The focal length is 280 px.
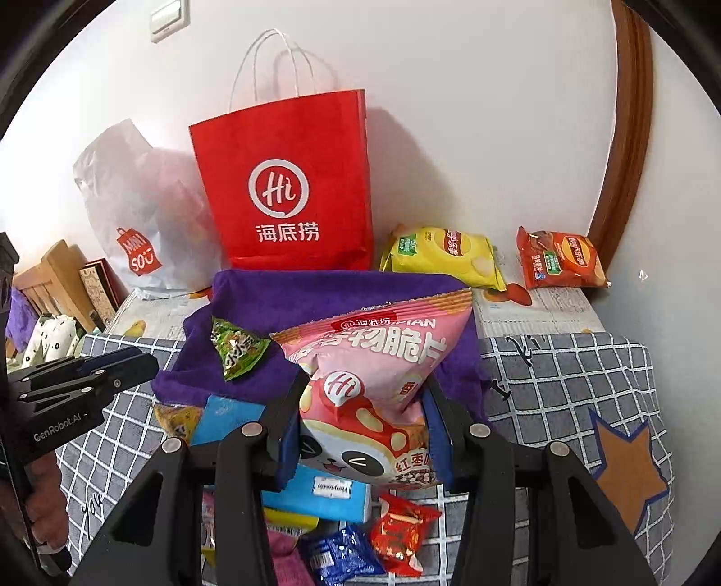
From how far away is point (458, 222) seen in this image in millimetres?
454

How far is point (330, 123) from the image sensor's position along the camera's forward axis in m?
0.257

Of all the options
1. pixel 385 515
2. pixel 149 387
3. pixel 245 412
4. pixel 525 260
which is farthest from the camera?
pixel 525 260

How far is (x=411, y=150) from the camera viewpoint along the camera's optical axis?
37.8 centimetres

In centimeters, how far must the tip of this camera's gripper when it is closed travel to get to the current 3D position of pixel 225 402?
15.8

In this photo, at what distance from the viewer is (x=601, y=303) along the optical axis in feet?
1.437

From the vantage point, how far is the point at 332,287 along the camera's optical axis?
37.9cm

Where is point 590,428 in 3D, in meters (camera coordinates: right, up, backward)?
(0.252, -0.137, -0.213)

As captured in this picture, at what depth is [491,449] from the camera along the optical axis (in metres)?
0.064

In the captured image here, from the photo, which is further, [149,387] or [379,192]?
[379,192]

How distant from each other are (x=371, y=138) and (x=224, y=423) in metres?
0.413

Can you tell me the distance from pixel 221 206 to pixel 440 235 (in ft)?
1.097

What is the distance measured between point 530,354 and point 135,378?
15.23 inches

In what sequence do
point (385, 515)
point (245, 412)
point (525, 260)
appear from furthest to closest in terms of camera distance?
point (525, 260)
point (245, 412)
point (385, 515)

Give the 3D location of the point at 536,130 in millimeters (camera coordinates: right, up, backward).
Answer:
(277, 288, -320)

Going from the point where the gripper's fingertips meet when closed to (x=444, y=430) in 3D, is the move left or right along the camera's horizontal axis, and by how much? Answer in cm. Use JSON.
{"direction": "right", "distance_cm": 2.2}

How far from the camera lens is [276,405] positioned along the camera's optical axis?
0.287ft

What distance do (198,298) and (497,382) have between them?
0.461 m

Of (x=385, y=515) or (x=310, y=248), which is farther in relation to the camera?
(x=310, y=248)

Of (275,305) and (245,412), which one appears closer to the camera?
(245,412)

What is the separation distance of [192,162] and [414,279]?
17.10 inches

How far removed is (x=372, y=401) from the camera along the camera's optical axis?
0.087 metres

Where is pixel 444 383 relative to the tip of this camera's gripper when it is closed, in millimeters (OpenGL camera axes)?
(81, -44, -146)

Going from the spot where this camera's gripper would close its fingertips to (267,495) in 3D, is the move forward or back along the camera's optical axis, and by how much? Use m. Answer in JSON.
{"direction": "forward", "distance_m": 0.029}

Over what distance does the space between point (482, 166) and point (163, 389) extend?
547 mm

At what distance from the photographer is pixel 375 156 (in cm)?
38.8

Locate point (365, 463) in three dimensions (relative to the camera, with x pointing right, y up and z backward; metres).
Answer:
(0.000, -0.053, -0.083)
